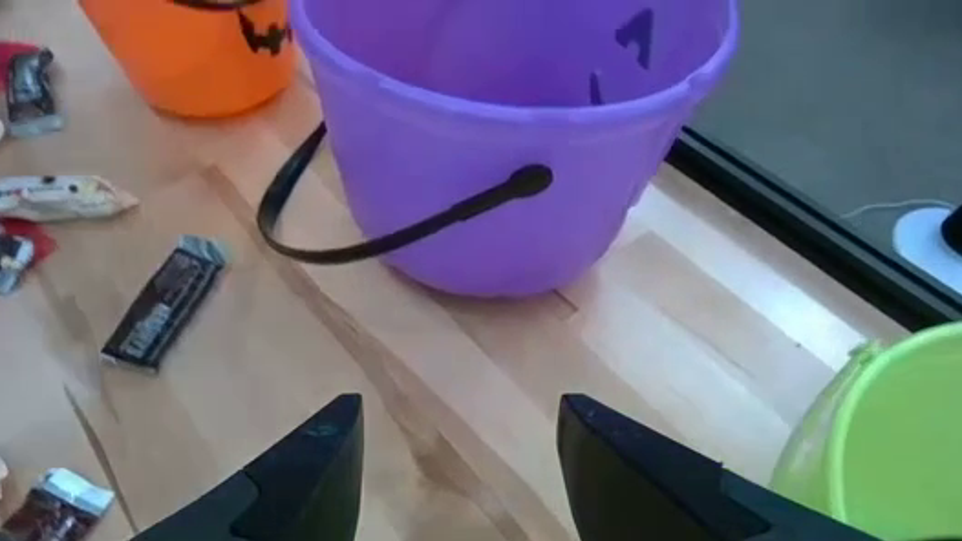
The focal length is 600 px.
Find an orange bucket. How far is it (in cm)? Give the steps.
Location: (200, 52)
Endpoints: (117, 58), (293, 58)
Span in the image = 293 - 117 = 176 px
Actual span ≈ 10.6 cm
Distance from the camera = focal length * actual span / span in the image = 600 * 10.6 / 176 = 36.1 cm
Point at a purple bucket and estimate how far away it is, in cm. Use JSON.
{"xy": [469, 74], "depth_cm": 34.9}
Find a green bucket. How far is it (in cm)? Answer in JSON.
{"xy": [891, 465], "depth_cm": 21.1}
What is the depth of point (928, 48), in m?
1.946
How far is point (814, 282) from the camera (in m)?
0.324
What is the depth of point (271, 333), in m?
0.306
